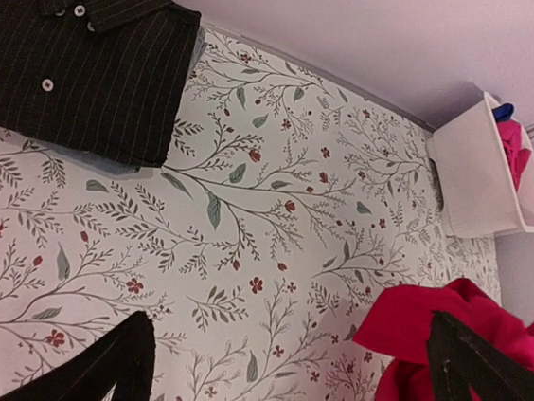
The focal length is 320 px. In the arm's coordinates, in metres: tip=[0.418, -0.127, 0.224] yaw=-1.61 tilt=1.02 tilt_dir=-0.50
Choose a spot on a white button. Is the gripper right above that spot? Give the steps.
White button: at (47, 83)
Where the gripper would land: (150, 307)
Gap right in the picture: about -0.134 m
Gap up in the picture: about 0.166 m
Picture right, in the arm's axes = (cos(yaw), sin(yaw)) = (cos(-1.61), sin(-1.61)) = (-0.039, -0.999)
Picture up, in the arm's axes = (-sin(yaw), cos(yaw)) = (0.999, -0.039)
Move = gap right * picture right + gap up * picture up = -0.134 * (-0.039, -0.999) + 0.166 * (0.999, -0.039) = (0.171, 0.127) m
New position = tip + move = (0.418, -0.127) + (0.171, 0.127) = (0.589, 0.000) m
Distance to move = sqrt(0.171^2 + 0.127^2) = 0.213 m
Lined up (within 0.02 m)? 0.213 >= 0.02, so no
